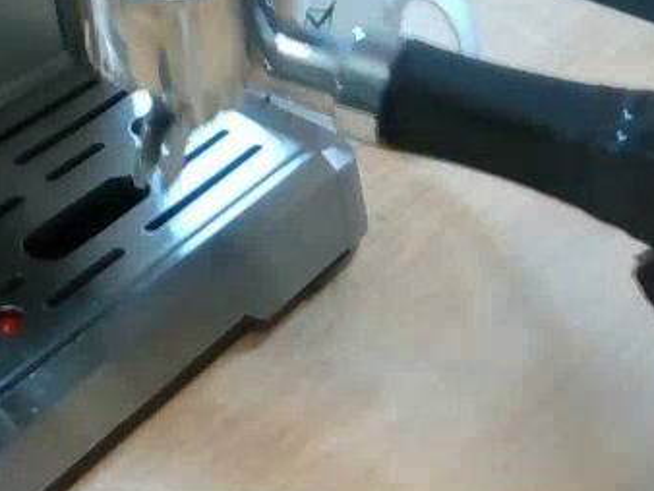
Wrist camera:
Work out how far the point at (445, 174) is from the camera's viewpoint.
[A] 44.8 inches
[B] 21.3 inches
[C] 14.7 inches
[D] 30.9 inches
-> [B] 21.3 inches
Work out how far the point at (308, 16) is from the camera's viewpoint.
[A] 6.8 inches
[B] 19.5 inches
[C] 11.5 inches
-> [B] 19.5 inches
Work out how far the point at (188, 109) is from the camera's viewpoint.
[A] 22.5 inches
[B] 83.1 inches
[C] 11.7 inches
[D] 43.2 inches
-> [C] 11.7 inches
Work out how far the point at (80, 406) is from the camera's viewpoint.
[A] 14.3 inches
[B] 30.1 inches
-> [A] 14.3 inches
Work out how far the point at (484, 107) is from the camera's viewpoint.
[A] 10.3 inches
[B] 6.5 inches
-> [A] 10.3 inches
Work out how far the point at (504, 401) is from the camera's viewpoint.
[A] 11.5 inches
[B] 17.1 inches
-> [B] 17.1 inches
